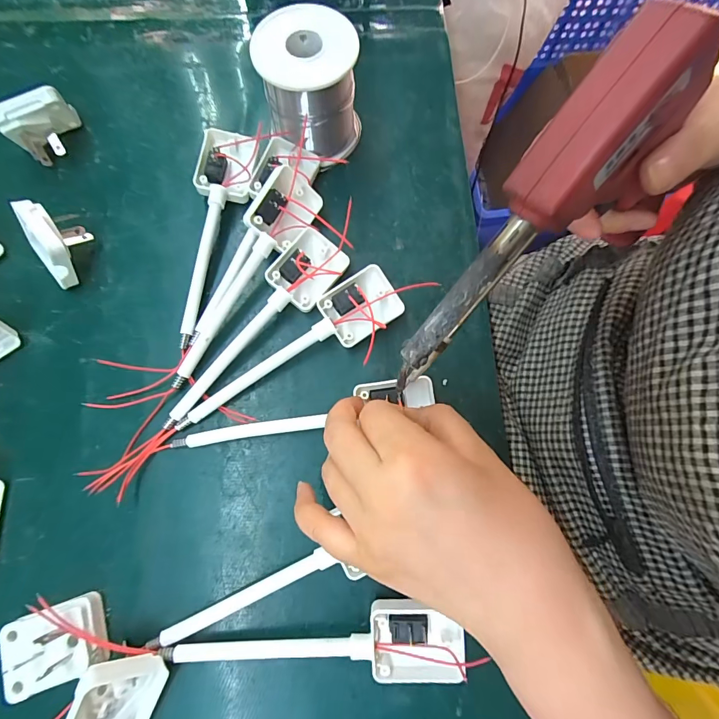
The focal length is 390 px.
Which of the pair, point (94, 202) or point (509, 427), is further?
point (509, 427)

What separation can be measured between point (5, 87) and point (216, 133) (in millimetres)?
182

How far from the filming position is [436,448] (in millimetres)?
157

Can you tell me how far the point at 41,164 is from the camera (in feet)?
0.94

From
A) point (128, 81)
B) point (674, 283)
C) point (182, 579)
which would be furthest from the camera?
point (128, 81)

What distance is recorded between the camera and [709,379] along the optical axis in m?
0.17

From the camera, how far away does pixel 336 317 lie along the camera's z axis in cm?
25.8

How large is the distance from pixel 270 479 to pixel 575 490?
0.740 ft

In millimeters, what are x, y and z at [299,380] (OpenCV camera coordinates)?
(-39, 14, 256)

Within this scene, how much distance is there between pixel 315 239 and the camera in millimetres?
264

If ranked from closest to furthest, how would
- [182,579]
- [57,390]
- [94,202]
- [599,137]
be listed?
1. [599,137]
2. [182,579]
3. [57,390]
4. [94,202]

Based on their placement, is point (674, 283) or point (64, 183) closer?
point (674, 283)

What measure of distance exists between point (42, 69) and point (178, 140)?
0.13 metres

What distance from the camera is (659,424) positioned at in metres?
0.20

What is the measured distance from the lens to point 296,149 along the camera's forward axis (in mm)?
281

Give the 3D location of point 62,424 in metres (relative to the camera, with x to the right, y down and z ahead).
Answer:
(-0.188, 0.041, 0.246)

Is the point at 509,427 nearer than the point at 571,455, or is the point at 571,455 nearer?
the point at 571,455

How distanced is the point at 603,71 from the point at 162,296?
0.860 ft

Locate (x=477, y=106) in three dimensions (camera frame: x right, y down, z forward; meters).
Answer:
(0.213, -0.454, 0.713)

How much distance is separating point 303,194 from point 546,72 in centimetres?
101.5

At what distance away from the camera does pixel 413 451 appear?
0.501ft

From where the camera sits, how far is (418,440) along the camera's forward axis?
0.16 meters

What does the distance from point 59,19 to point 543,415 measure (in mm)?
515
